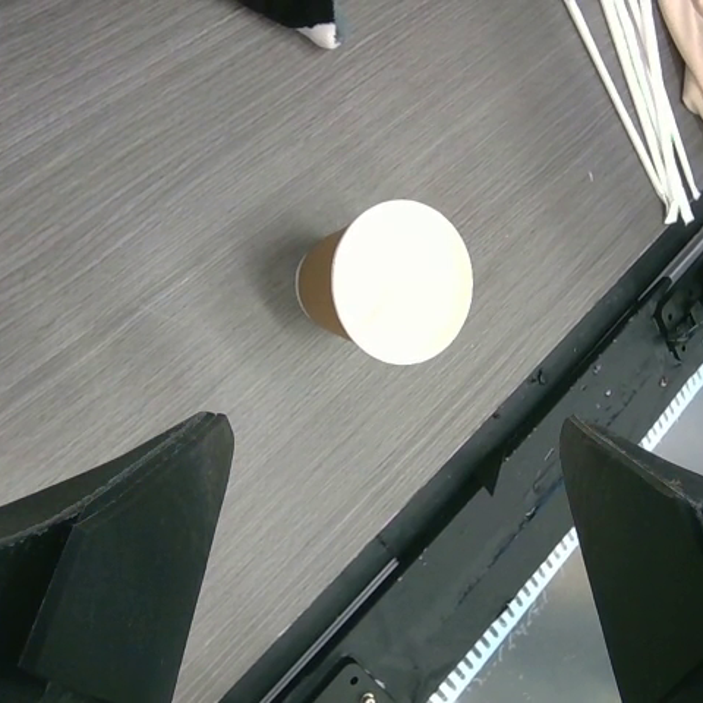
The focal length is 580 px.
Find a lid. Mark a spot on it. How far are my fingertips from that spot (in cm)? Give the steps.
Where the fingertips would meet: at (394, 425), depth ≈ 14.9 cm
Lid: at (400, 274), depth ≈ 30.9 cm
Ahead = object depth - fingertip depth = 30.9 - 14.9 = 16.0 cm
Right of the fingertips ≈ 0.0 cm
Down from the fingertips ≈ -6.1 cm
Distance = √(ahead² + right² + down²) = √(16.0² + 0.0² + (-6.1)²) = 17.1 cm
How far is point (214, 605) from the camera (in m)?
0.37
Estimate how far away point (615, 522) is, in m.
0.11
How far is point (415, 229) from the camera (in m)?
0.31
